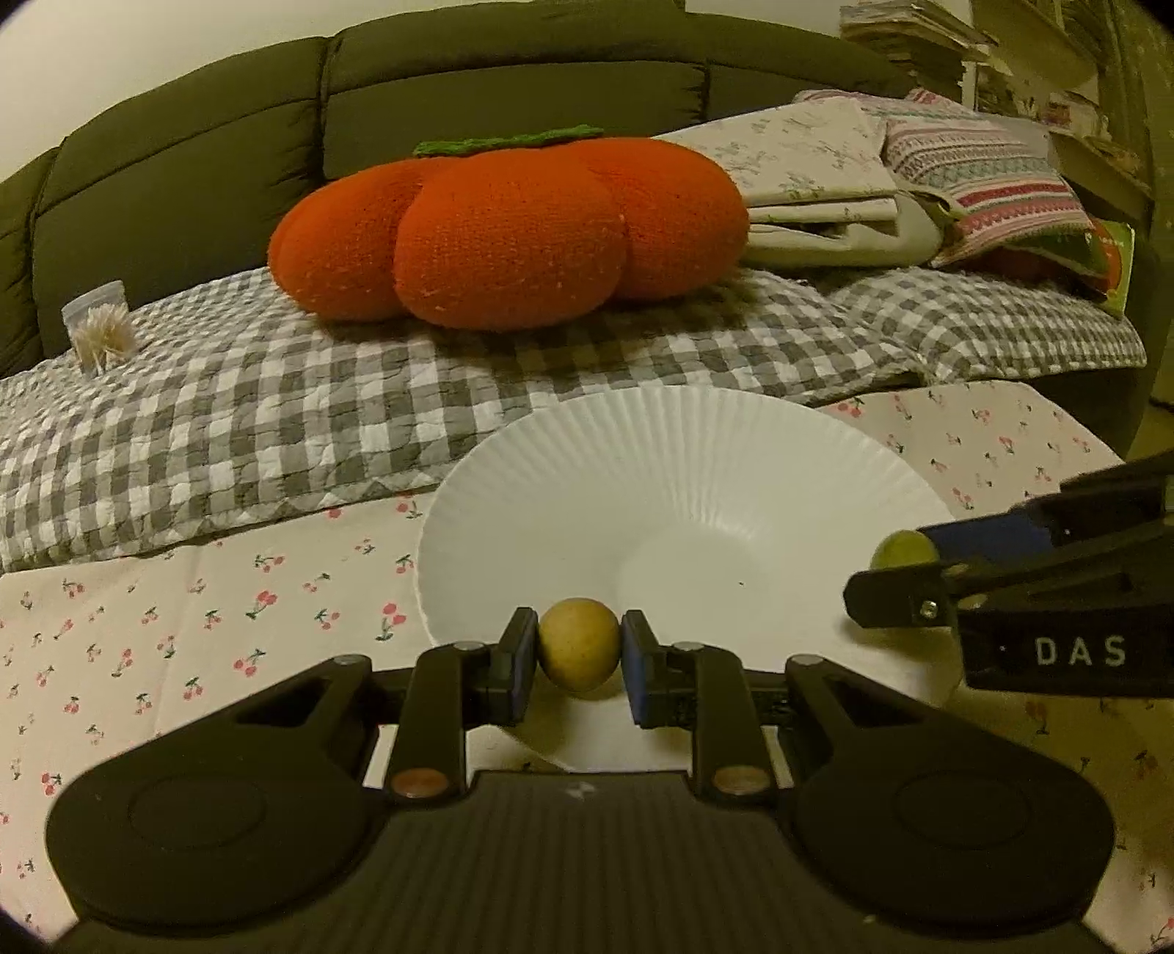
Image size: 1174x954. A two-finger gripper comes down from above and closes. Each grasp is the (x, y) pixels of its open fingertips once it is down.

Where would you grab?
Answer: [[876, 338], [914, 387]]

